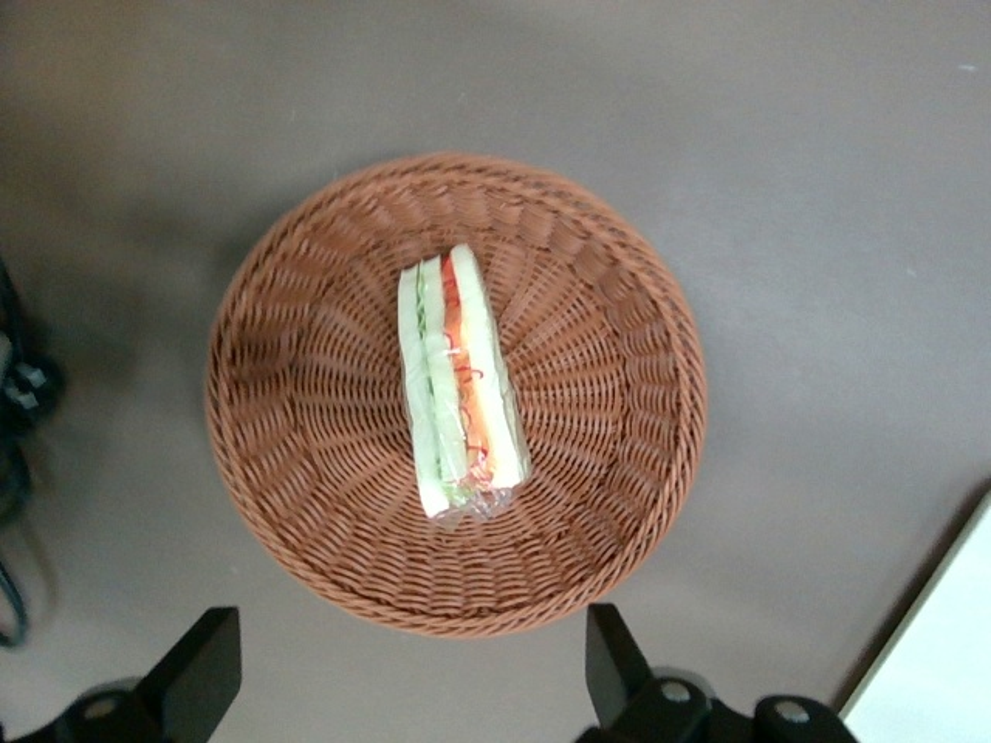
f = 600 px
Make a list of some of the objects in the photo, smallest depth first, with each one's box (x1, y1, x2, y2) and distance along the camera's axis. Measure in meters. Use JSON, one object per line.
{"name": "wrapped sandwich", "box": [398, 245, 531, 520], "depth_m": 0.290}
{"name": "brown wicker basket", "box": [207, 153, 706, 638], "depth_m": 0.398}
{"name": "white board", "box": [842, 495, 991, 743], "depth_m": 0.444}

